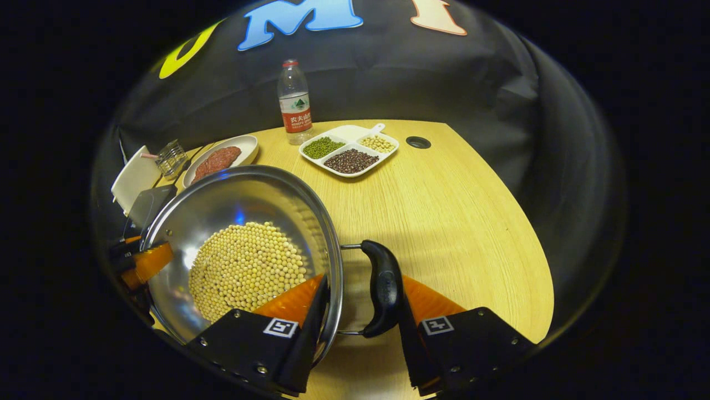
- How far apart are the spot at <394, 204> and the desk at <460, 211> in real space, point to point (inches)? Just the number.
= 3.9
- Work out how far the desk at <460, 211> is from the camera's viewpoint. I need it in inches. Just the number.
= 8.6
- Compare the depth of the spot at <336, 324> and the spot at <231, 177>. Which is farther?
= spot at <231, 177>
